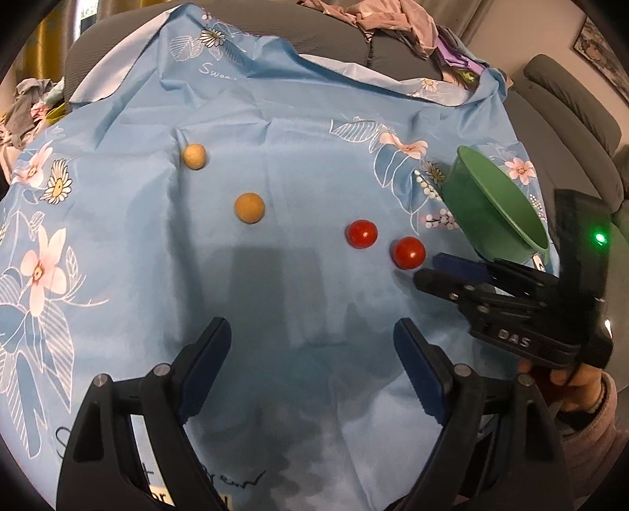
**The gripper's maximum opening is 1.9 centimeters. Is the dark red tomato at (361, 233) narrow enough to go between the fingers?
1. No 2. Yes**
1

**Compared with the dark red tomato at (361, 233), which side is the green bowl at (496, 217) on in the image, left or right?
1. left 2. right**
2

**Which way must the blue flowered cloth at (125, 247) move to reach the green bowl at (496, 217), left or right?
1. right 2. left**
1

